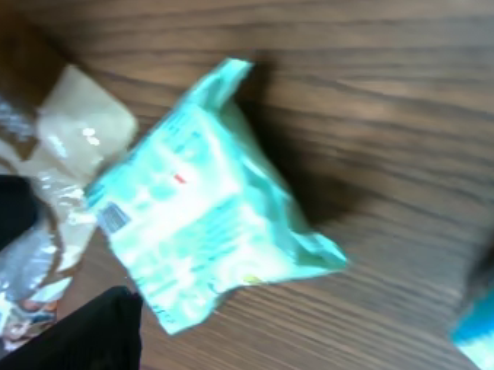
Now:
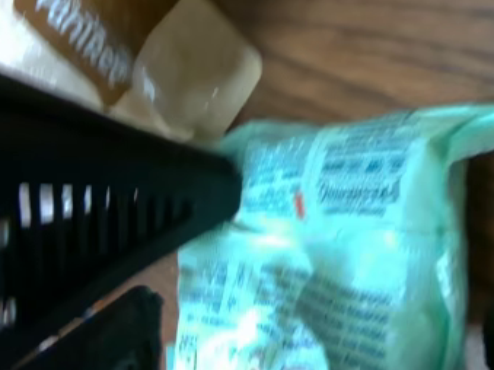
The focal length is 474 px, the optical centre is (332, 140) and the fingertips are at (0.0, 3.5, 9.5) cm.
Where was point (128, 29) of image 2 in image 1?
[25, 101]
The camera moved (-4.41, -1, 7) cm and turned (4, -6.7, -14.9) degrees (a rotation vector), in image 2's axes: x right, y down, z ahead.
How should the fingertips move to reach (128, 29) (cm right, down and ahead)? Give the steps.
In image 1: (25, 101)
Lens distortion: too large to triangulate
Estimated depth ≈ 17.8 cm
Right of the camera = (x - centre x) × depth / focal length = (128 - 332) × 17.8 / 474 = -7.7 cm
Down from the camera = (y - centre y) × depth / focal length = (29 - 140) × 17.8 / 474 = -4.2 cm
Offset = (right, down, depth) - fingertips = (-7.7, -4.2, 17.8) - (0.0, 3.5, 9.5) = (-7.7, -7.7, 8.3) cm
Between the fingers? no
